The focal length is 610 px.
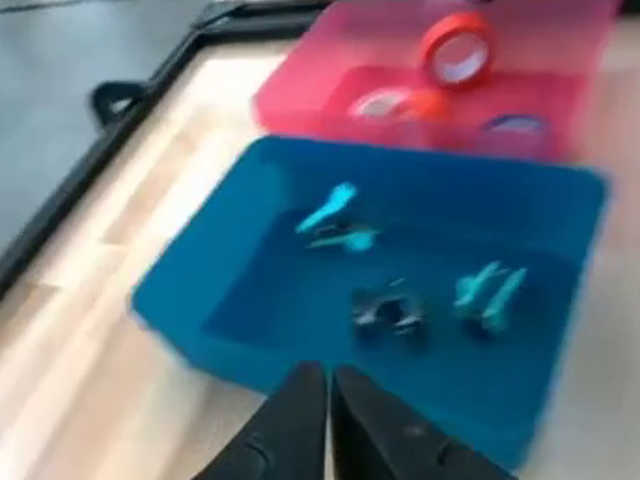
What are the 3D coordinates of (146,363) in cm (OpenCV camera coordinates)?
(-12.9, 9.1, 43.2)

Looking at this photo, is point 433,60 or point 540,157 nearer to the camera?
point 540,157

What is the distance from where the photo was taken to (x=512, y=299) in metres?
0.404

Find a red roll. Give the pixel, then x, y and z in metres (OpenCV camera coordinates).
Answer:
(461, 51), at (0.128, -0.172, 0.580)

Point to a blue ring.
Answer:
(512,122)

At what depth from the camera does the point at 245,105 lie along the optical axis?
65.7cm

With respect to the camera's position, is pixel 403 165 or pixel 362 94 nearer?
pixel 403 165

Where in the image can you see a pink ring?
(387, 107)

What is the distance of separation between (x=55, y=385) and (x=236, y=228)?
0.599 feet

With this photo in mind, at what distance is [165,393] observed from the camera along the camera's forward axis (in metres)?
0.410

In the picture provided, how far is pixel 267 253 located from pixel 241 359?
141mm

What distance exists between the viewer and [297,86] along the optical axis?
1.959ft

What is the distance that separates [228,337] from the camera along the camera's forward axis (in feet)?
1.412

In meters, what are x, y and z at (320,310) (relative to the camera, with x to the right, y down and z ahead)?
(-0.001, 0.051, 0.431)

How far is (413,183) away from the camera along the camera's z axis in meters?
0.447

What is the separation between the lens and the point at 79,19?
363.4cm

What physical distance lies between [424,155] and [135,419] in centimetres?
26.9

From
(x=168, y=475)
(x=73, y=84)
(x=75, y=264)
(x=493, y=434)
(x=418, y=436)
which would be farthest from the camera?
(x=73, y=84)

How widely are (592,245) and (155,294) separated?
29.7 cm

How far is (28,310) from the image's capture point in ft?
1.635
